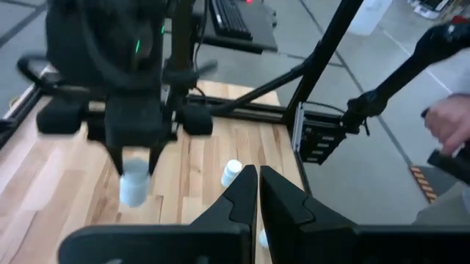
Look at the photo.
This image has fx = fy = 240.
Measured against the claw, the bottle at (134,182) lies left.
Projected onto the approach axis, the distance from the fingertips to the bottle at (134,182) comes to 7.7 inches.
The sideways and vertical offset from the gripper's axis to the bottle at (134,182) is 6.1 inches left and 4.9 inches down.
